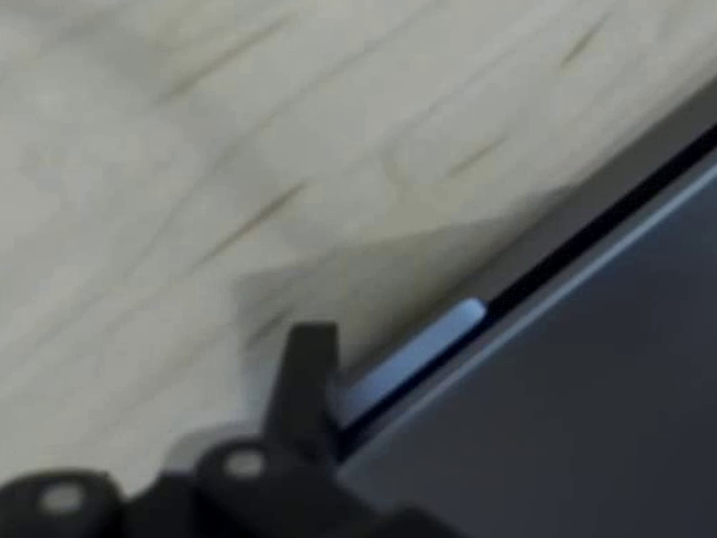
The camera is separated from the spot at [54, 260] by 152 mm.
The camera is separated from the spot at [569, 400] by 191 mm.
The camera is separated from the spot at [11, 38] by 136 mm.
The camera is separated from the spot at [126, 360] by 164 mm.
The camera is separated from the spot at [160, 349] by 166 mm.
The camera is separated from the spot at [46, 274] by 152 mm.
